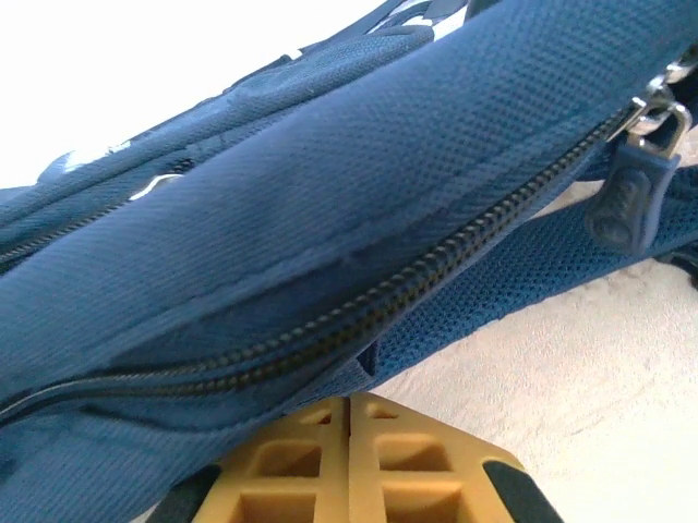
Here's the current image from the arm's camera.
distant one of the surface at 170,422, the surface at 564,224 - the surface at 564,224
est. distance the surface at 170,422 to the surface at 128,380 - 0.9 centimetres
depth at the surface at 590,347 - 19.3 centimetres
depth to the surface at 128,380 - 6.4 centimetres
camera range to the surface at 359,299 - 6.7 centimetres
